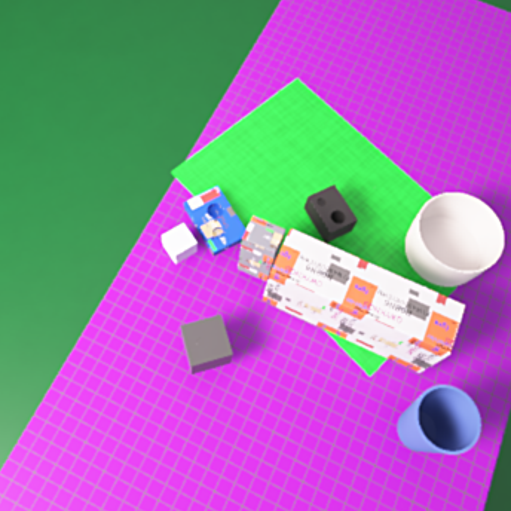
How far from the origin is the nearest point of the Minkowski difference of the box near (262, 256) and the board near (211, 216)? 1.2 cm
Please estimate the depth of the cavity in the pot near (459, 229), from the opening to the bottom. 6.2 cm
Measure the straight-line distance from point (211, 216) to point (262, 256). 13.0 cm
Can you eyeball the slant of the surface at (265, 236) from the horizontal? 1°
